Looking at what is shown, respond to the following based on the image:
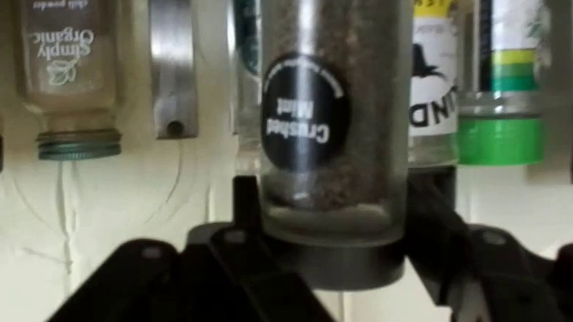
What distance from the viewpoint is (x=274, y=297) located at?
0.320 feet

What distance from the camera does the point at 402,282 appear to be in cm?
36.1

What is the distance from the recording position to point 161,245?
11.9 centimetres

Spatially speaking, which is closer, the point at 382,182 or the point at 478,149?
the point at 382,182

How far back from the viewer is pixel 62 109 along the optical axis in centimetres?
25.1

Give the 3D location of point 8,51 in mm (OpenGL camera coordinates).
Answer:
(-141, 56, -263)

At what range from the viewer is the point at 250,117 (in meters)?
0.275

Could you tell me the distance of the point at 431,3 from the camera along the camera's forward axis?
26.3cm

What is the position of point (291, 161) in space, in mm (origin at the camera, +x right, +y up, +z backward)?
(1, 0, -149)

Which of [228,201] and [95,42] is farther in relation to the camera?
[228,201]

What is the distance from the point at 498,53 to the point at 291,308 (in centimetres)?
24.0

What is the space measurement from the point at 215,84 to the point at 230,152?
41 millimetres

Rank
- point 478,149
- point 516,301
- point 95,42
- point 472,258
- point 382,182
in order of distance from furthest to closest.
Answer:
point 478,149
point 95,42
point 382,182
point 472,258
point 516,301

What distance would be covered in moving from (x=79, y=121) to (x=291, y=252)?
15.4 centimetres

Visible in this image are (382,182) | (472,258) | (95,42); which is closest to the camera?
(472,258)

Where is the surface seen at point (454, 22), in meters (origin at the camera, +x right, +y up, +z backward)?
(0.081, 0.067, -0.275)

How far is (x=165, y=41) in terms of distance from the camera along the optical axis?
0.304m

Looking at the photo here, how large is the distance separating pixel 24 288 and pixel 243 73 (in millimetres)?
183

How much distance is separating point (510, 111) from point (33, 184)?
26.6cm

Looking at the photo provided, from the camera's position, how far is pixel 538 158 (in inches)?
12.09

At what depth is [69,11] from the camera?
24.4 cm

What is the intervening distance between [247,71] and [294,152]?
0.433 feet

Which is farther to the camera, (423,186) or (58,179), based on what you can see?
(58,179)
